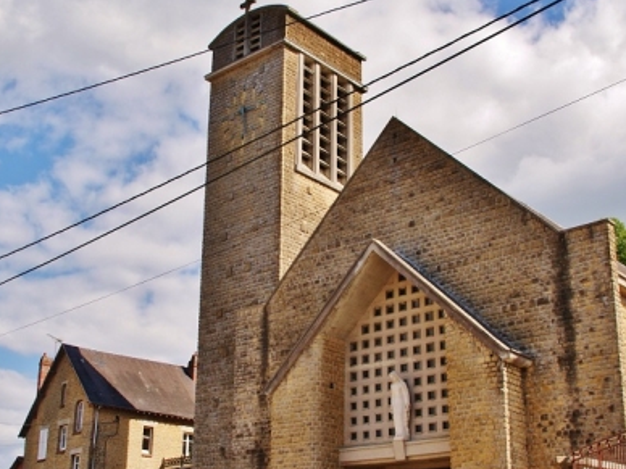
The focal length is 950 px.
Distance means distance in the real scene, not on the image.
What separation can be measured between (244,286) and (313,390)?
5080 mm

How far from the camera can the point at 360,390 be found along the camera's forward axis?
2318 centimetres

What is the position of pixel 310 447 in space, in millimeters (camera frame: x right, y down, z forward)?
(-58, 5005, 22177)

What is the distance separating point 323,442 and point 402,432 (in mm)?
2005

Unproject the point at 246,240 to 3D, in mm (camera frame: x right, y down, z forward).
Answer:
(-1923, 187, 27185)

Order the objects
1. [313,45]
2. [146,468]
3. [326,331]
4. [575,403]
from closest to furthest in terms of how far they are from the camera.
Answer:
[575,403]
[326,331]
[313,45]
[146,468]

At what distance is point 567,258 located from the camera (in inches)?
797

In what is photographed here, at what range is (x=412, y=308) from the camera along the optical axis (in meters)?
22.8

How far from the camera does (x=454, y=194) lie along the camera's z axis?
893 inches

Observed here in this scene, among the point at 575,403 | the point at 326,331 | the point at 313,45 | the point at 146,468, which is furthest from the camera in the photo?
the point at 146,468

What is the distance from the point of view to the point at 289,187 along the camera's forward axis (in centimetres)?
2715

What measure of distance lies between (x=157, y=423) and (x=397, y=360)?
2031cm

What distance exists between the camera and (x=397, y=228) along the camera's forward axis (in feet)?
77.3

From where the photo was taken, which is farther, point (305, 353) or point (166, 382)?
point (166, 382)

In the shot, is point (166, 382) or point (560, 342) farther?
point (166, 382)

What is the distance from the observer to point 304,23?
29.8m

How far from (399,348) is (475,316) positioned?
7.77 feet

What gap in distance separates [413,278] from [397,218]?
2.36 metres

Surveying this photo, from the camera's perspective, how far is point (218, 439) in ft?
83.5

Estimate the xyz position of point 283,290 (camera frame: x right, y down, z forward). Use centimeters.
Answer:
(-80, 152, 2546)

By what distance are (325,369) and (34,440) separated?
952 inches

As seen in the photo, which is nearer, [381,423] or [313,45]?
[381,423]

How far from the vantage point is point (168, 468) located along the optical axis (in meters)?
38.8
